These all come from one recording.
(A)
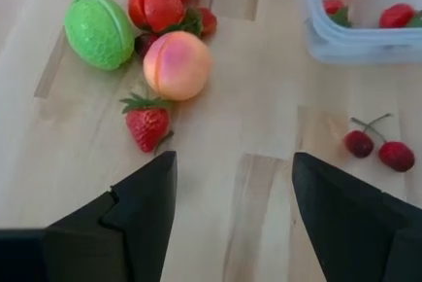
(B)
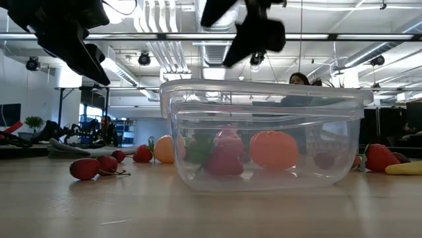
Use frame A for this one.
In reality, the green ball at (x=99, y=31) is 0.064m wide.
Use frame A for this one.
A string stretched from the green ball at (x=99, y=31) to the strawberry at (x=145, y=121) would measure 0.079m.
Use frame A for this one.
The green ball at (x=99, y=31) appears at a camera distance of 0.241m.
